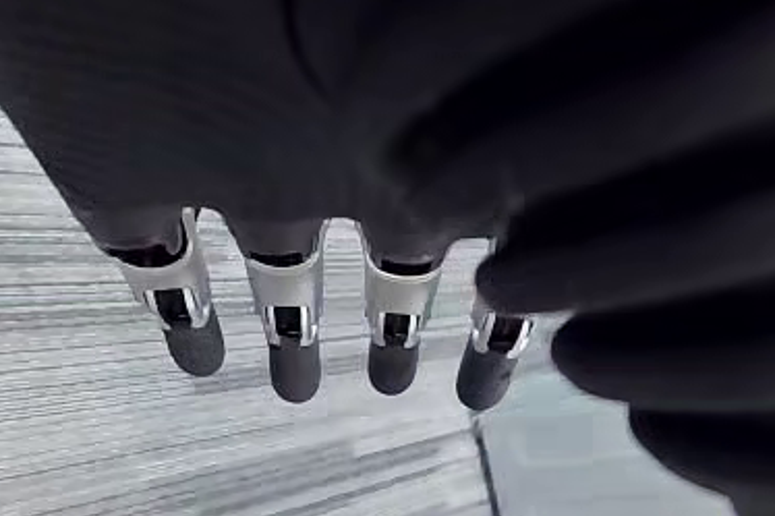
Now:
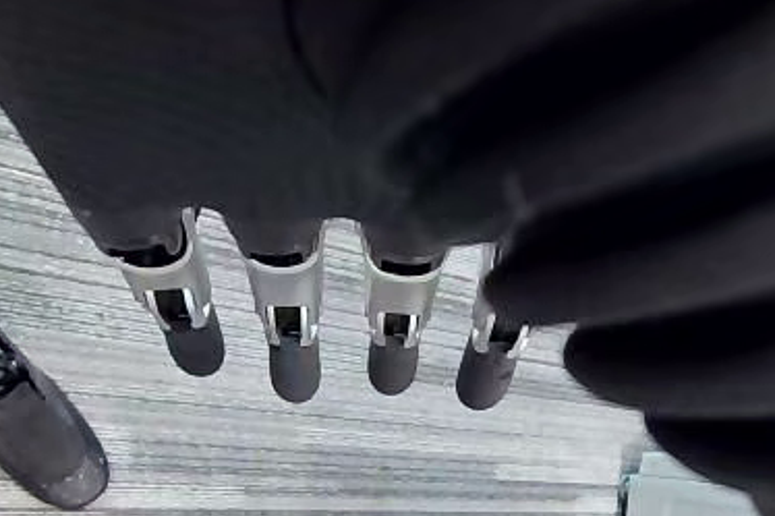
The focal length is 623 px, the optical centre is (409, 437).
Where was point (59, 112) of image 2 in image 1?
on the gripper
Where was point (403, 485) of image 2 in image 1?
[265, 492]
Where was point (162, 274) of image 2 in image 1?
on the gripper
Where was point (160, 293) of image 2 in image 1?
on the gripper
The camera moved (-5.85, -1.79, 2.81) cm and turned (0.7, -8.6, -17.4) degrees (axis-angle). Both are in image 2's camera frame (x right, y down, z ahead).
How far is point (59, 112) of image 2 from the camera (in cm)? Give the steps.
Match in image 1: it moves with the camera, so can't triangulate
Estimated depth ~ 5.5 cm
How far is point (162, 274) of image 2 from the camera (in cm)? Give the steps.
Match in image 1: it moves with the camera, so can't triangulate
Estimated depth ~ 12.2 cm
